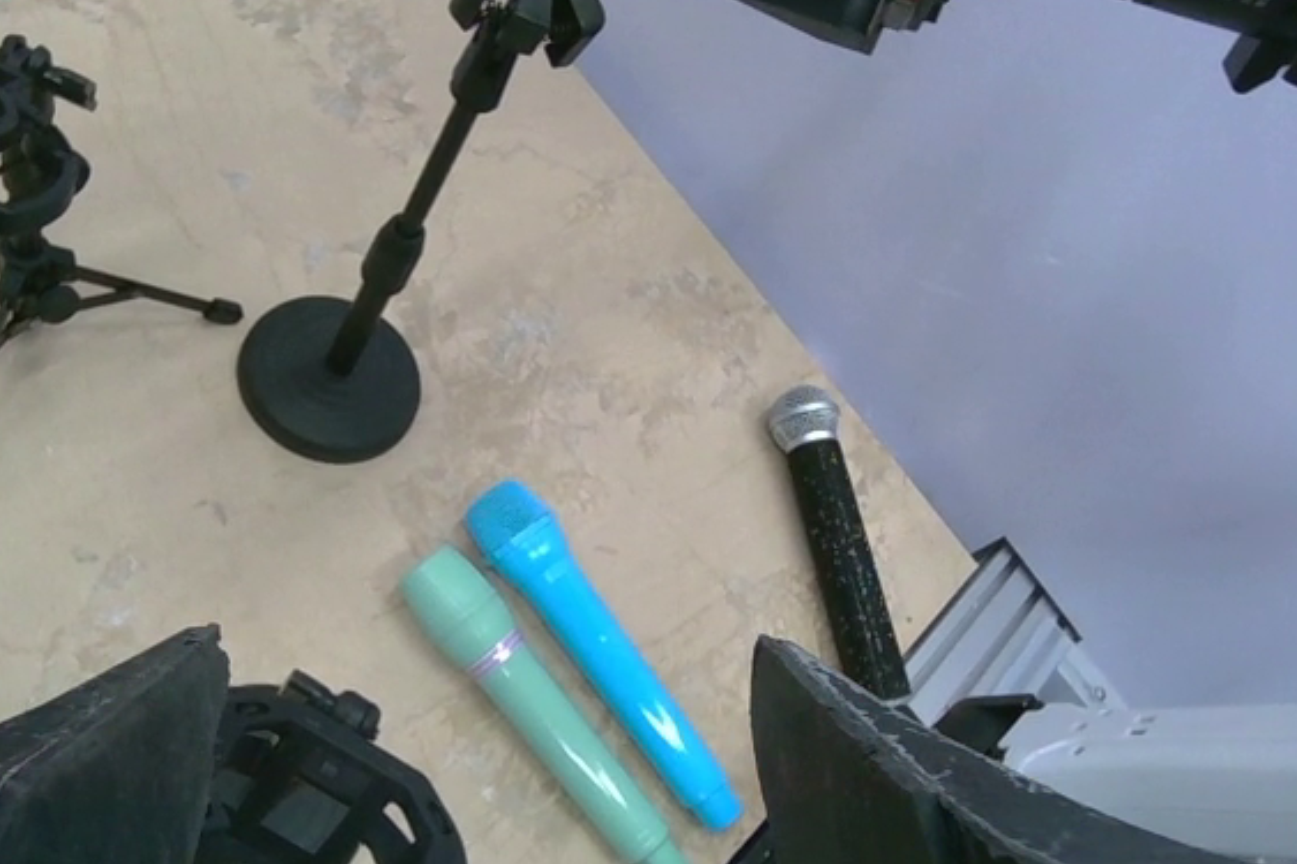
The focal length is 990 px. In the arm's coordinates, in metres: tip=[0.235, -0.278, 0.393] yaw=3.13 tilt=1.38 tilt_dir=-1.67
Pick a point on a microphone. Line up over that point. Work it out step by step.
Microphone: at (510, 517)
Where the gripper would land: (265, 850)
Offset right in the image ≈ 0.138 m
Offset up in the image ≈ 0.216 m
Image right, in the arm's axes = (cos(yaw), sin(yaw)) = (cos(3.13), sin(3.13)) = (-1.000, 0.012)
Image up, in the arm's axes = (-sin(yaw), cos(yaw)) = (-0.012, -1.000)
Move = offset right × image right + offset up × image up = 0.138 × (-1.000, 0.012) + 0.216 × (-0.012, -1.000) = (-0.141, -0.214) m
Goal = tip + move = (0.235, -0.278) + (-0.141, -0.214) = (0.094, -0.492) m
Length of the move = √((-0.141)² + (-0.214)²) = 0.256 m
Lined up already (within 0.02 m)? 0.256 ≥ 0.02, so no
